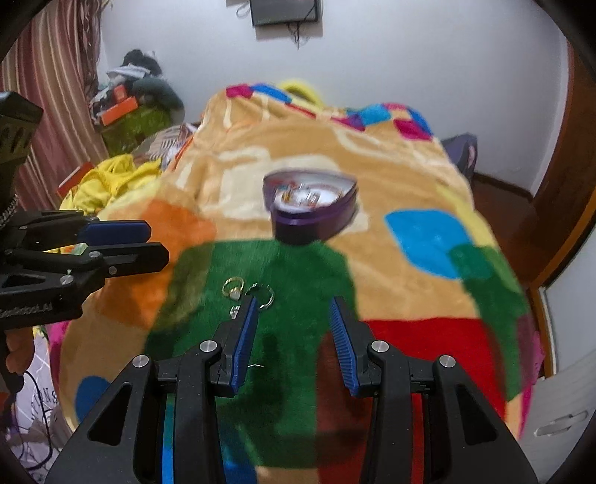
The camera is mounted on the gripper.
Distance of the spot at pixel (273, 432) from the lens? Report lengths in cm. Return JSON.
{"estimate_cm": 9.9}
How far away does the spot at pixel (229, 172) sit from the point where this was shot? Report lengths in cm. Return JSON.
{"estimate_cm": 30.9}
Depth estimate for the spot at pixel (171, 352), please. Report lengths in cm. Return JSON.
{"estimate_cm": 13.2}
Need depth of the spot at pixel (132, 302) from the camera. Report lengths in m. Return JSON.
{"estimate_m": 0.148}
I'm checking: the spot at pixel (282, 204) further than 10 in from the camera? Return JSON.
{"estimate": false}
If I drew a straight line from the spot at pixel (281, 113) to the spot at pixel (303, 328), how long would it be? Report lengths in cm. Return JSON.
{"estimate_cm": 58.7}
